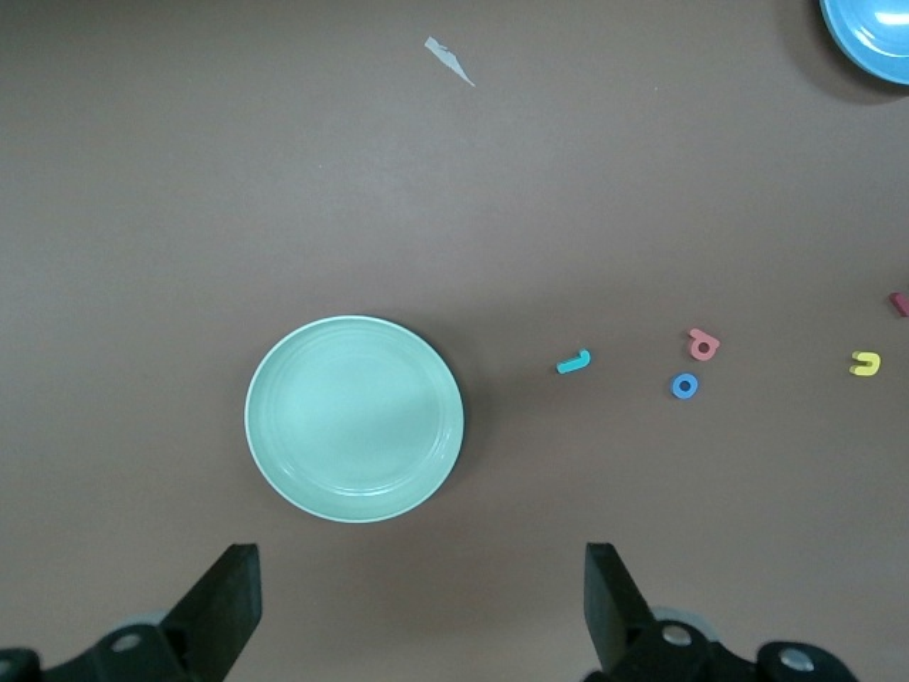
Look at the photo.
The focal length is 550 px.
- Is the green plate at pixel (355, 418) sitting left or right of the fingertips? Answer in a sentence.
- The lateral correction needed for the green plate at pixel (355, 418) is to the left.
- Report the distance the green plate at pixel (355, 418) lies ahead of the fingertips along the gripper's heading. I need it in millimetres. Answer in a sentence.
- For the fingertips to be even with the green plate at pixel (355, 418), the arm must advance 355 millimetres.
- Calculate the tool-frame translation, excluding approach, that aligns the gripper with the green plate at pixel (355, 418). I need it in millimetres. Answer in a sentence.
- The alignment correction needed for the green plate at pixel (355, 418) in the gripper frame is 88 millimetres left and 36 millimetres down.
